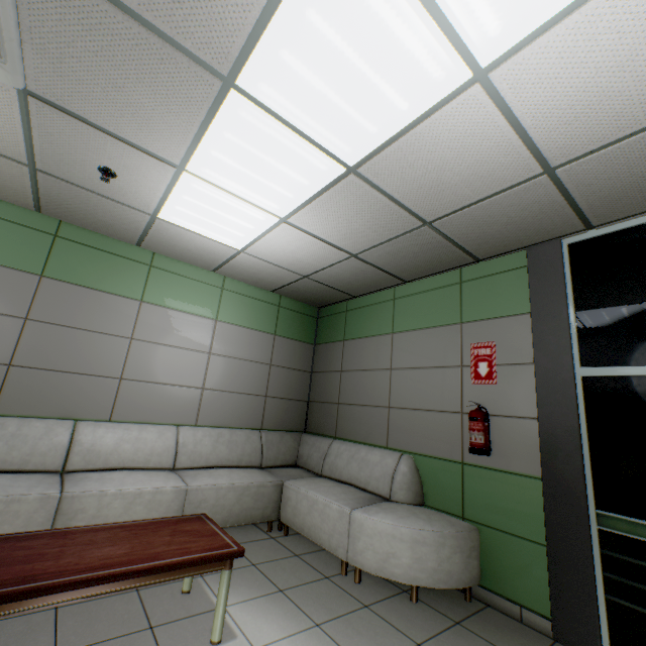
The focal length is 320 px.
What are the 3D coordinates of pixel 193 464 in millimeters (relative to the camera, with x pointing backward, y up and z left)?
(-4004, -1758, 1608)

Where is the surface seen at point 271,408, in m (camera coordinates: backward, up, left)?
(-5.09, -1.35, 0.82)

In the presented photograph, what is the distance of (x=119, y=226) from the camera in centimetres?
374

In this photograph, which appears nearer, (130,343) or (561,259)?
(561,259)

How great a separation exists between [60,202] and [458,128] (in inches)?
151

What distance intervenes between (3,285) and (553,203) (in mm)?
5302

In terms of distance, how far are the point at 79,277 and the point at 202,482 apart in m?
2.77

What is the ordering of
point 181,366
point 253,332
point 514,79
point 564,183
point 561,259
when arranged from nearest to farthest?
point 514,79 < point 564,183 < point 561,259 < point 181,366 < point 253,332

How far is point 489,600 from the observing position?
2836 mm

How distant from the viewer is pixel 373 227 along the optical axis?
323cm

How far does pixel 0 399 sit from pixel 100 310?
49.2 inches

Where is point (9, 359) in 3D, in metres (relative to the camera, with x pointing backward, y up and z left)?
(-3.33, -0.38, 3.23)

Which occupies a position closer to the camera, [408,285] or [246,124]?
[246,124]

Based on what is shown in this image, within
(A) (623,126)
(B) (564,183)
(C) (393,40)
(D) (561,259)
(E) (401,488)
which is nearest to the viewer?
(C) (393,40)

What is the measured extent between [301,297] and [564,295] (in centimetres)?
361

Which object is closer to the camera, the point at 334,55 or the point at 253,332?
the point at 334,55

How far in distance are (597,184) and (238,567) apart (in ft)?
14.4

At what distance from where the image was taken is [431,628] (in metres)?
2.42

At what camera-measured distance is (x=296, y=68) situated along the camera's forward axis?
1.79 meters

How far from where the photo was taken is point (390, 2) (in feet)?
4.80

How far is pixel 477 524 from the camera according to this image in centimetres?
307

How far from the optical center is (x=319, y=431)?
5168mm

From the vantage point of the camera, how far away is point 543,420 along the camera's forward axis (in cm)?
284
